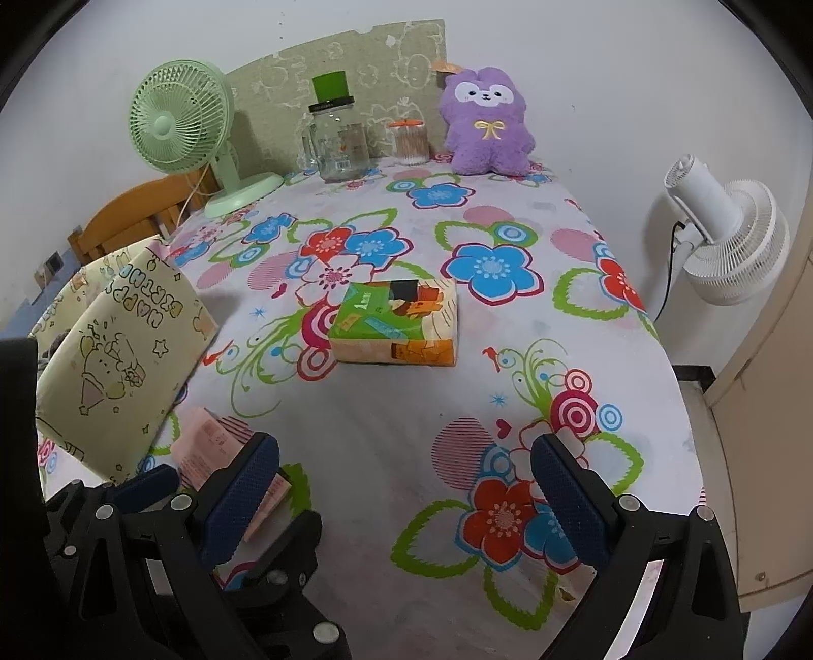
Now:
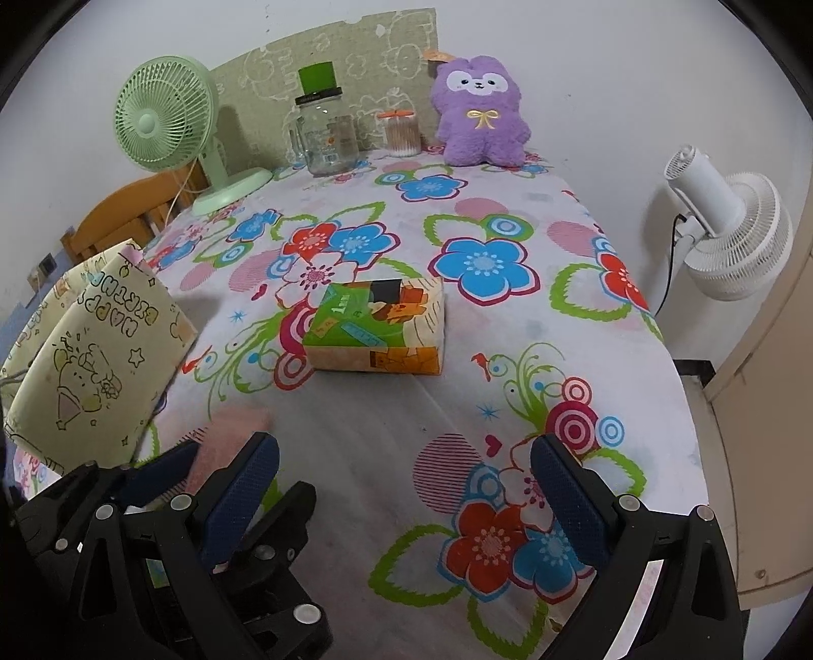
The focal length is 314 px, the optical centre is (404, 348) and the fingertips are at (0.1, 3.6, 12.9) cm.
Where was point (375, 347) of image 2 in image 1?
[396, 339]
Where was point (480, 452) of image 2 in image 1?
[492, 434]
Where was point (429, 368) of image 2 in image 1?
[444, 359]
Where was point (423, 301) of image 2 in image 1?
[439, 299]
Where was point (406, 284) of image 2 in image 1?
[422, 284]
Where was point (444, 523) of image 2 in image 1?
[461, 498]
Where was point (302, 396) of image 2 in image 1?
[326, 386]
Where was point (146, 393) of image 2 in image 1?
[167, 383]
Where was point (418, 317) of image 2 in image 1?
[436, 313]
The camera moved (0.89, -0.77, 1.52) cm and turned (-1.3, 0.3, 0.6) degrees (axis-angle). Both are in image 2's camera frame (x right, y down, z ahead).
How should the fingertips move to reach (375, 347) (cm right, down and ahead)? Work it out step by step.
Match in image 1: (396, 339)
Lens distortion: small
Corrected for the turn = (396, 339) rotated by (1.3, -0.3, -0.6) degrees = (394, 332)
Parallax in x = 394 - 375 = 19 px
Pixels from centre = 394 - 404 = -10 px
Depth = (focal length · move right - pixels from centre · move ahead) / parallax = (314 · 0.89 - (-10) · 1.52) / 19 = (279.46 - (-15.2)) / 19 = 294.66 / 19 = 15.5 cm
Right of the camera = (x - centre x) · depth / focal length = (375 - 404) · 15.5 / 314 = -1.4 cm
Down from the camera = (y - centre y) · depth / focal length = (347 - 348) · 15.5 / 314 = 0.0 cm
From the fingertips = (right, down, depth) - fingertips = (-1.4, 0.0, 15.5) - (0.1, 3.6, 12.9) = (-1.5, -3.6, 2.6) cm
Would closing now pinch that exact spot? no
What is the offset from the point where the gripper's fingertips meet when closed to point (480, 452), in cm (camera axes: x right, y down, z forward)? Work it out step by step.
Match in image 1: (492, 434)
Lens distortion: small
Corrected for the turn = (492, 434) rotated by (1.3, -0.3, -0.6) degrees = (491, 425)
Parallax in y = 425 - 452 = -27 px
Pixels from centre = 425 - 348 = 77 px
Depth = (focal length · move down - pixels from centre · move ahead) / parallax = (314 · (-0.77) - 77 · 1.52) / (-27) = (-241.78 - 117.04) / (-27) = -358.82 / (-27) = 13.3 cm
Right of the camera ≈ 3.4 cm
Down from the camera ≈ 4.7 cm
From the fingertips = (right, down, depth) - fingertips = (3.4, 4.7, 13.3) - (0.1, 3.6, 12.9) = (3.3, 1.1, 0.4) cm
Would closing now pinch that exact spot? maybe
